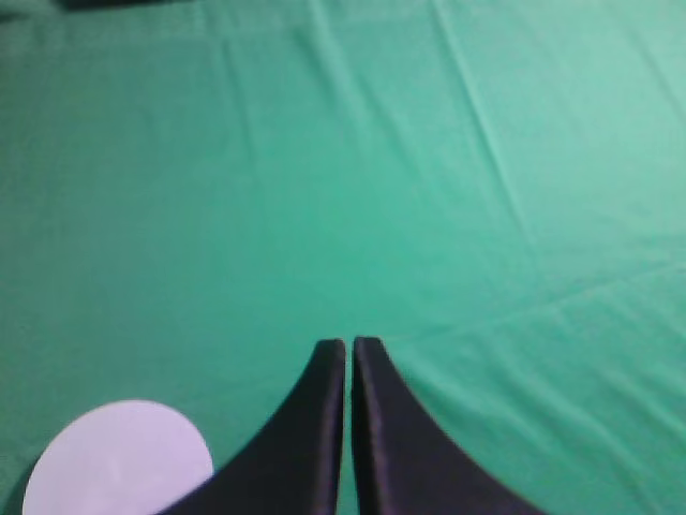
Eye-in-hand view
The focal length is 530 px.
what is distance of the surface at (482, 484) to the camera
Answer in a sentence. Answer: Along the camera's viewing axis, the surface at (482, 484) is 6.7 centimetres out.
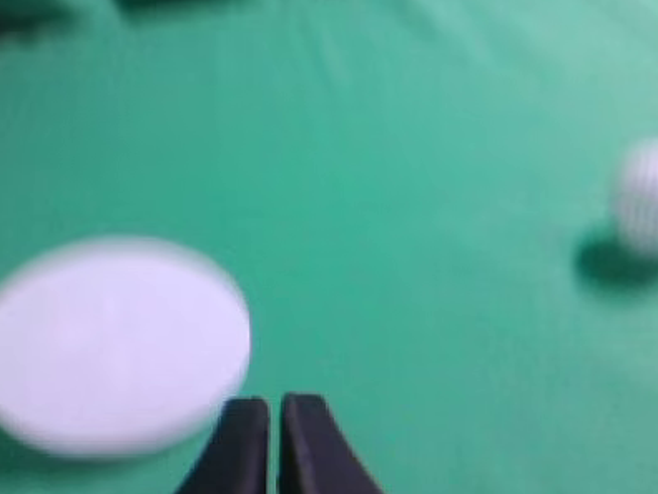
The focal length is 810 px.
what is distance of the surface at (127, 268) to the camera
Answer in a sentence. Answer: Along the camera's viewing axis, the surface at (127, 268) is 38.5 centimetres out.
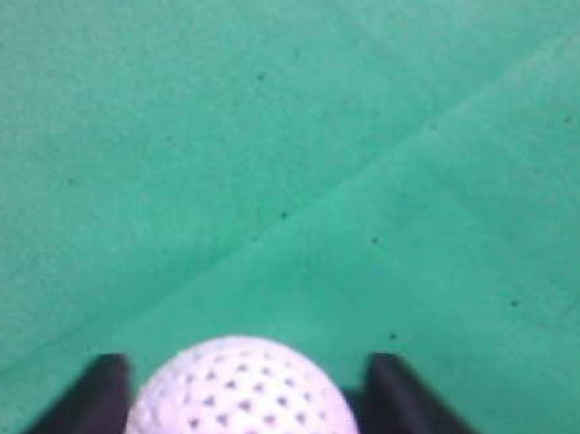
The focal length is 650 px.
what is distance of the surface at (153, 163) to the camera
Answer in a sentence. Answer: Along the camera's viewing axis, the surface at (153, 163) is 13.7 centimetres out.
